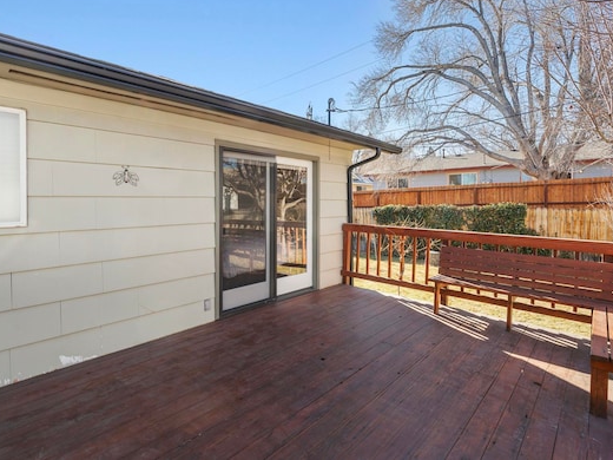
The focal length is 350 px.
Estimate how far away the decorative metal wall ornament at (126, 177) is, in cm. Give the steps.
Edge pixels: (112, 177), (139, 177)
Actual size ≈ 23.9 cm
Size in pixels = 139 − 112 = 27 px
Depth = focal length × actual size / size in pixels = 350 × 23.9 / 27 = 309.8 cm
